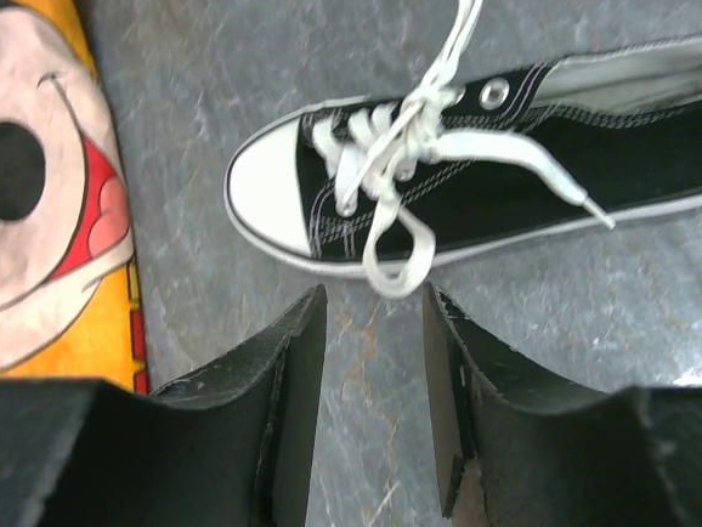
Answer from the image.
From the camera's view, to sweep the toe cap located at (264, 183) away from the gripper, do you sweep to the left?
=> yes
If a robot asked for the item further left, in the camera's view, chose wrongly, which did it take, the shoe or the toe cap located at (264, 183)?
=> the shoe
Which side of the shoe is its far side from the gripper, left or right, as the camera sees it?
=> right
